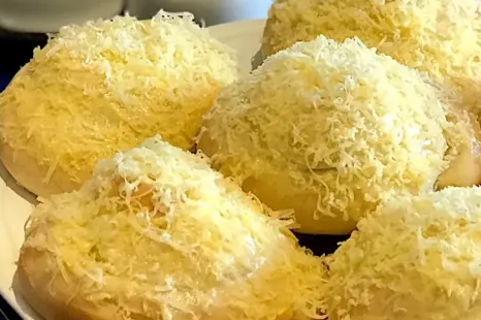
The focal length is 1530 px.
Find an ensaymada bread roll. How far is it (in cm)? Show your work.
Pixel: (170, 264)
Edges: (26, 229), (321, 301)
Apparent span = √((321 − 26)² + (301 − 229)²) = 304 px
True span ≈ 9.7 cm
Distance from the camera = focal length × true span ÷ apparent span = 1530 × 9.7 ÷ 304 = 48.8 cm
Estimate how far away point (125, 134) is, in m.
0.55
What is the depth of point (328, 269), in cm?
49.9
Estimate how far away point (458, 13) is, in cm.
57.8
